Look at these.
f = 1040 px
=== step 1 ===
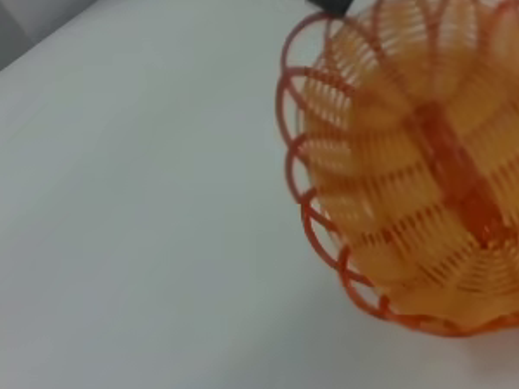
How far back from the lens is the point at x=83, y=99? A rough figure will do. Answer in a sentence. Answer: It's about 32 inches away.
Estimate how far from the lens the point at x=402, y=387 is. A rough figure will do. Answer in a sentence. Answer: I'd estimate 19 inches.
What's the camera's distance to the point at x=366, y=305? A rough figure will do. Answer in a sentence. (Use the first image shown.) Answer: The depth is 20 inches.
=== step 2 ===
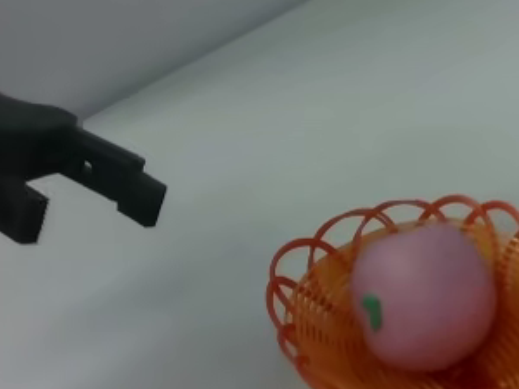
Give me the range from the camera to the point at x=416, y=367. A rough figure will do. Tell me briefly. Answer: Approximately 20 inches.
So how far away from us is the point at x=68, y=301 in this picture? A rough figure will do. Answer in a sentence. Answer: I'd estimate 28 inches.
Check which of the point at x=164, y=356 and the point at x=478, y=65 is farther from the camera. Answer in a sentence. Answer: That's the point at x=478, y=65.
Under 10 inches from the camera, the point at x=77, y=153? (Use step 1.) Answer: no
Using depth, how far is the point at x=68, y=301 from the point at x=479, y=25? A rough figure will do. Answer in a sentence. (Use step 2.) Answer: The distance is about 15 inches.
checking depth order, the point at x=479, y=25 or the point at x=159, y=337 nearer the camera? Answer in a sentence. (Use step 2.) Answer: The point at x=159, y=337 is the nearer one.
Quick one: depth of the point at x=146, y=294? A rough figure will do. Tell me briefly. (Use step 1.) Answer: Estimated at 24 inches.
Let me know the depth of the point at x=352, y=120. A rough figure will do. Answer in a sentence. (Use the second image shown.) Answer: It's roughly 30 inches from the lens.
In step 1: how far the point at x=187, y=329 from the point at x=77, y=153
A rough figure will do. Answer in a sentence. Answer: It's about 9 inches.
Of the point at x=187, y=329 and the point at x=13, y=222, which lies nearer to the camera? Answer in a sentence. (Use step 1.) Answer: The point at x=187, y=329 sits closer.
